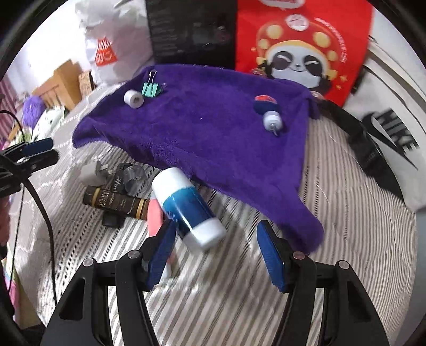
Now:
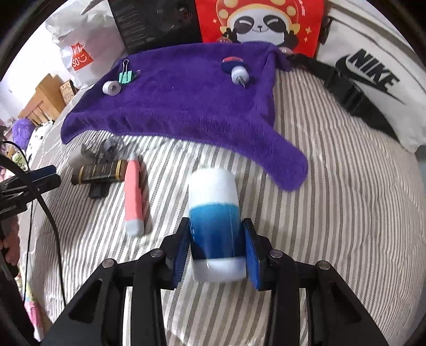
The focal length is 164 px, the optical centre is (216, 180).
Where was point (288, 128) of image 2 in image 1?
[310, 188]
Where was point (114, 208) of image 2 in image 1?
[130, 243]
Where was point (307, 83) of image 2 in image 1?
[332, 134]
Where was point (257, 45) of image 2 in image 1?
[291, 85]
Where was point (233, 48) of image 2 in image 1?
[266, 83]
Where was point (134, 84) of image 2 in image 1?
[159, 101]
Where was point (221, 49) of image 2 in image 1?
[254, 82]
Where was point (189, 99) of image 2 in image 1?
[218, 138]
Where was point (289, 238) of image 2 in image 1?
hidden
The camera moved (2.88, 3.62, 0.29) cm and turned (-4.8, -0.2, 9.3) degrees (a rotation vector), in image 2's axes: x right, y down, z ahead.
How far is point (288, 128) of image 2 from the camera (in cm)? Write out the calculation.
In image 1: (310, 188)
Lens distortion: too large to triangulate
Estimated depth ≈ 16.5 cm
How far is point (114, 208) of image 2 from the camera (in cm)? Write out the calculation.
In image 1: (130, 243)
Lens distortion: too large to triangulate
Estimated depth ≈ 14.4 cm
